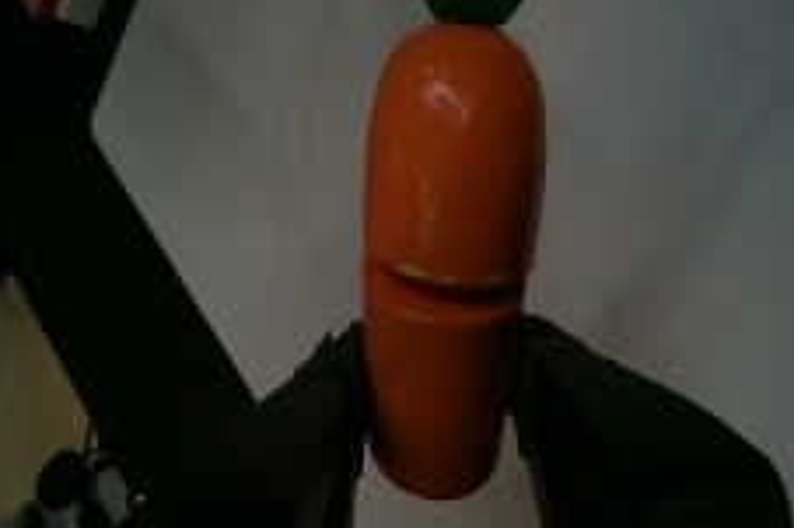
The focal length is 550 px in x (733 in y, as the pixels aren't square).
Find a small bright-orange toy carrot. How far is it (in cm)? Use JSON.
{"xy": [456, 138], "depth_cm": 8.7}
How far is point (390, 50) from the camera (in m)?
0.236
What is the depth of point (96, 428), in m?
0.341
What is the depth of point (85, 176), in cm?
32.9
